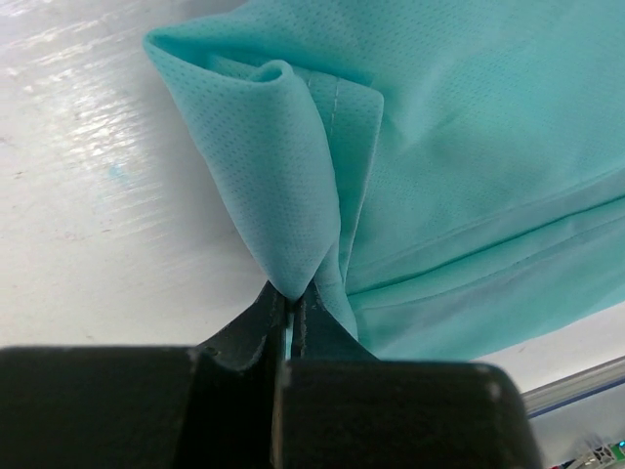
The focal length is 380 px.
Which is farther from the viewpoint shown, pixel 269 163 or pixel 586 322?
pixel 586 322

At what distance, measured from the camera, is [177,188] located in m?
0.117

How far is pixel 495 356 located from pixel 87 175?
0.281 m

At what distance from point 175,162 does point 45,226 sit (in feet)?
0.148

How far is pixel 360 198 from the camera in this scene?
0.423 feet

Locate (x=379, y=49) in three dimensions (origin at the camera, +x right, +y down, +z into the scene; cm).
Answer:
(1.7, -4.8, 9.6)

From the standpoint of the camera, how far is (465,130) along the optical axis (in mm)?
124

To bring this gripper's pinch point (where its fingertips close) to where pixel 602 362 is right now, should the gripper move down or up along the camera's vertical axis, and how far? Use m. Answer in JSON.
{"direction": "down", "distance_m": 0.102}

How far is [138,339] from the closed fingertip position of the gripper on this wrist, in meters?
0.075

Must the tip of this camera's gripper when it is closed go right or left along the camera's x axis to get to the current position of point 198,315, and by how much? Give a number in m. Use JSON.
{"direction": "left", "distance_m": 0.042}

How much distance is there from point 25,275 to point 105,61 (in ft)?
0.262

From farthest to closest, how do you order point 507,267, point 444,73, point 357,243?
point 507,267, point 357,243, point 444,73

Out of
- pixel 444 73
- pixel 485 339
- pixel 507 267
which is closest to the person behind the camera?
pixel 444 73

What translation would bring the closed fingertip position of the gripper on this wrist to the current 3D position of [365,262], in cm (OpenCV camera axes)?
(2.8, -0.7, 0.8)

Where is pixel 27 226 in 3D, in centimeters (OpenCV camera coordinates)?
(-8.5, -0.3, 11.3)

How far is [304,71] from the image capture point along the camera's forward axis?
98 millimetres

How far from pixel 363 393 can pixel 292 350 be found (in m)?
0.050

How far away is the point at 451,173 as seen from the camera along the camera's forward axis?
135mm

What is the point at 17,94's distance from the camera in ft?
0.293

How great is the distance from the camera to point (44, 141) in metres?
0.098

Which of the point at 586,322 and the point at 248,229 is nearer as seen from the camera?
the point at 248,229

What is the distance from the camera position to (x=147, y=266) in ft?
0.446

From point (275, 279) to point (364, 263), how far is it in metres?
0.050

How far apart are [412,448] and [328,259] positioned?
0.344 feet

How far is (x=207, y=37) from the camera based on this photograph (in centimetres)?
8.7

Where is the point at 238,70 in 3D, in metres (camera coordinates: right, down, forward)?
(-0.018, -0.041, 0.093)

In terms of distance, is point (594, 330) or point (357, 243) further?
point (594, 330)
